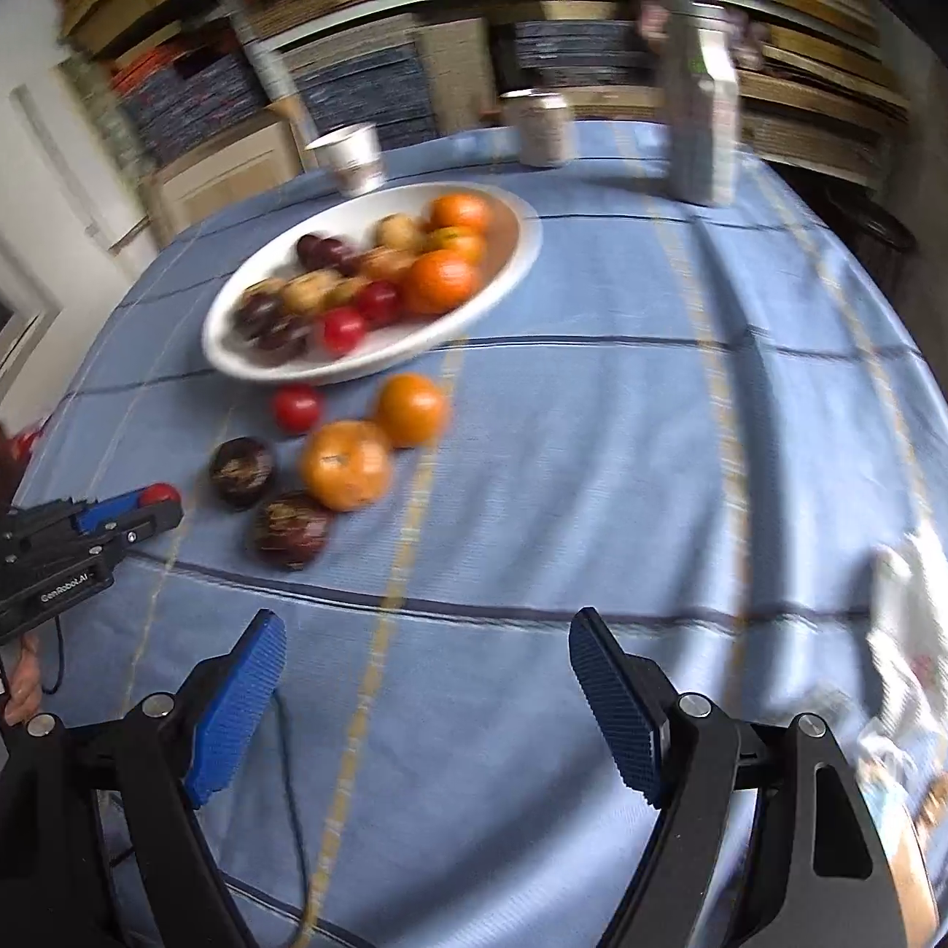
1. Which way should I push the tomato at (161, 493) to get it closer to the loose fruits: right or left, from the camera's view?
A: left
B: right
B
2. Would the tomato at (161, 493) have to move rightward in the image to sit directly above or below the loose fruits?
A: yes
B: no
A
